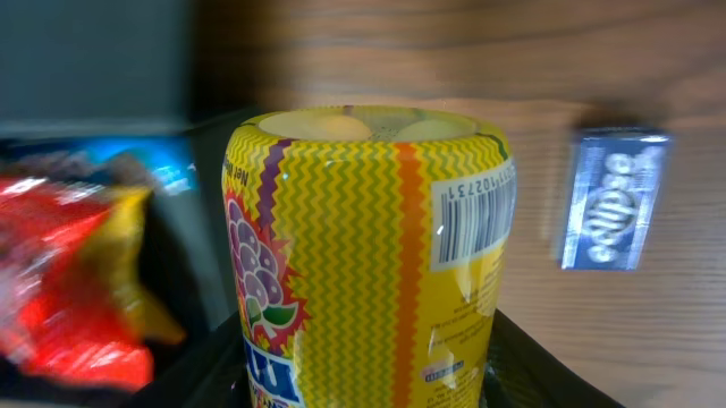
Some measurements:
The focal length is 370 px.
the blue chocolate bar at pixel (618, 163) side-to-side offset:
Right: 12.5 cm
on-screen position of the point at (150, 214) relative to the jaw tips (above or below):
Above
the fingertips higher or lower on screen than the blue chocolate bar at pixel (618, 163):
Lower
